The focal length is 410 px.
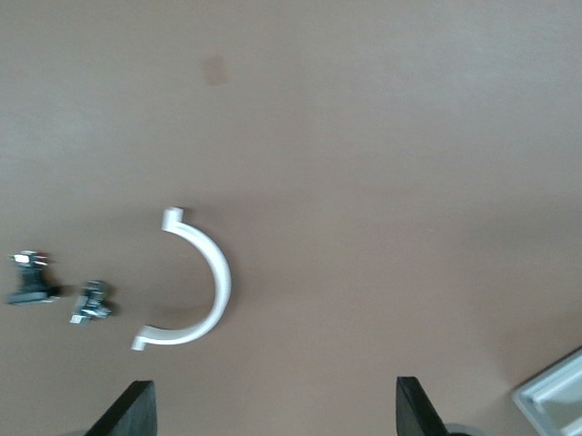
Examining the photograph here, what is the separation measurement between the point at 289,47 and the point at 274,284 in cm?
28.0

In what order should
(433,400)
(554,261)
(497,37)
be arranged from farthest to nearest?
(433,400) > (554,261) > (497,37)

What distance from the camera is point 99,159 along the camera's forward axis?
0.495 m

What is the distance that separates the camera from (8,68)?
478 millimetres

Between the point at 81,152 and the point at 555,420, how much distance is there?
2.163ft

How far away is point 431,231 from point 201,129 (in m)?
0.300

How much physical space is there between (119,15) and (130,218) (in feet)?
0.751

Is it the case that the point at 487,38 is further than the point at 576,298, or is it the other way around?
the point at 576,298

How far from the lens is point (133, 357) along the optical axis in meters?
0.550

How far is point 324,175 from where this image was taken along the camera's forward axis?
0.486 meters

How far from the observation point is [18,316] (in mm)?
544

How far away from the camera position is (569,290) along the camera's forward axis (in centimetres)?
50.1

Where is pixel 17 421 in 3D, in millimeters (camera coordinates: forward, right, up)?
(580, -391, -292)

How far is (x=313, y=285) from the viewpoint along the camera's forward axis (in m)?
0.516

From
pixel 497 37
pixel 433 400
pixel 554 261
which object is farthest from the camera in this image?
pixel 433 400

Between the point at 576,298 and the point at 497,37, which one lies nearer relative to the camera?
the point at 497,37

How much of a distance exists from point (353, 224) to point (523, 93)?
0.794 feet

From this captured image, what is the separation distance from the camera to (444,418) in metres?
0.549

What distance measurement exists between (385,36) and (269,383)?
0.457 m

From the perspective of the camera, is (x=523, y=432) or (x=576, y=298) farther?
(x=523, y=432)

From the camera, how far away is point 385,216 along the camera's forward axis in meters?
0.492

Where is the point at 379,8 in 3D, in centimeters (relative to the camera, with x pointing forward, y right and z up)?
(44.5, 9.5, 22.6)

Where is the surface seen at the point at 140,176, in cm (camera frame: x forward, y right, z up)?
(49.7, -18.0, 5.0)
